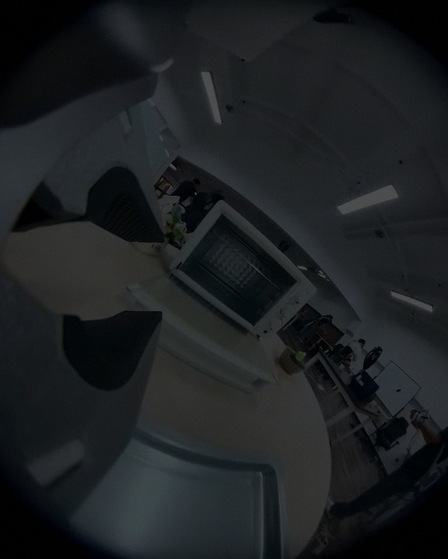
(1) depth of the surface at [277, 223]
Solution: 3.20 metres
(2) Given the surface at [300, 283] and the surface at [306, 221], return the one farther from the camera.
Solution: The surface at [306, 221]
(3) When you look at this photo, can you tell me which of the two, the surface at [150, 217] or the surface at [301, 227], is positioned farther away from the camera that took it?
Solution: The surface at [301, 227]
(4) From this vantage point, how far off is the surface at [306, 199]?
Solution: 2.89 metres
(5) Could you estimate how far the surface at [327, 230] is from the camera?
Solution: 3.02 metres
